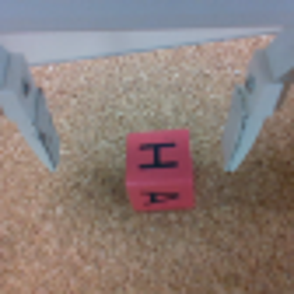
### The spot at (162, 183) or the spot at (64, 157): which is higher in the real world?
spot at (162, 183)

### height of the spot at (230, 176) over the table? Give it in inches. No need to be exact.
0

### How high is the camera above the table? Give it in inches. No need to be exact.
8

